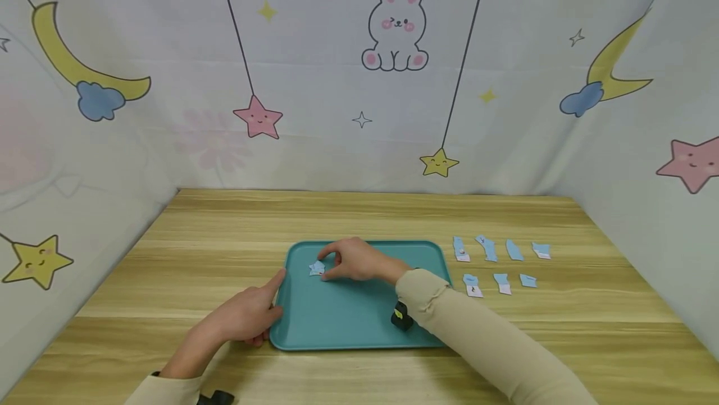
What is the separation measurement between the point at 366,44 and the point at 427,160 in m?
0.296

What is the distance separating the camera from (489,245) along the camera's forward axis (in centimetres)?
57.4

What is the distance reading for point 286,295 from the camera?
1.555ft

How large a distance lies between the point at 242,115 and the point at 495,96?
0.507 m

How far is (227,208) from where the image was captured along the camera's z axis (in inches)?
25.21

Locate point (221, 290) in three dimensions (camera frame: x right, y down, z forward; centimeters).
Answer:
(-24.8, 17.0, 47.9)

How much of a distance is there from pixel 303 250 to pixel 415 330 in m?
0.258

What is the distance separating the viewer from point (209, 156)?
640mm

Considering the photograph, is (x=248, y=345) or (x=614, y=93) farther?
(x=614, y=93)

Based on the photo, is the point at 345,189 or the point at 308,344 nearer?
the point at 308,344

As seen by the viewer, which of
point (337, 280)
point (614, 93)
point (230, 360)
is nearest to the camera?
point (230, 360)

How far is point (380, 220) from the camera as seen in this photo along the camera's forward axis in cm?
61.7

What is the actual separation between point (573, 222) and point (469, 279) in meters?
0.326

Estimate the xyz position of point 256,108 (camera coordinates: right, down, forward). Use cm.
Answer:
(-22.2, -21.3, 56.7)

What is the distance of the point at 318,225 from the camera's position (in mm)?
605

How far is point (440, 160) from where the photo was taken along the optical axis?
2.094ft

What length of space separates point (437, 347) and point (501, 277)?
0.199 m

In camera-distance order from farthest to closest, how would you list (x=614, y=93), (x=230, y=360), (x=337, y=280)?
(x=614, y=93), (x=337, y=280), (x=230, y=360)

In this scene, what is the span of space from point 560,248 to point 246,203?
0.704 m

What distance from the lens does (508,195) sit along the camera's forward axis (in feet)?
2.322

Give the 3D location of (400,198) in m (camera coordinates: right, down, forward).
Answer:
(0.090, -0.010, 0.684)

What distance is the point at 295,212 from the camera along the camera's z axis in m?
0.633

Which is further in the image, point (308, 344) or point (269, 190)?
point (269, 190)
